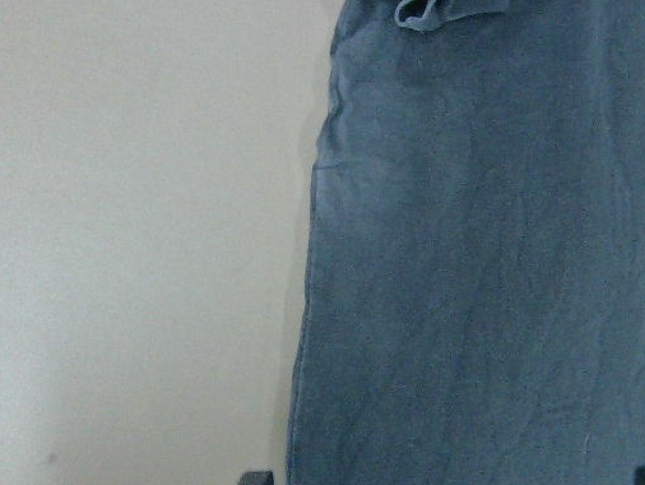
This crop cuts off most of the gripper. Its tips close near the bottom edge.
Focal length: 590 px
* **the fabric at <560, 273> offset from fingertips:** right: 6.3 centimeters, up: 3.8 centimeters, forward: 13.7 centimeters
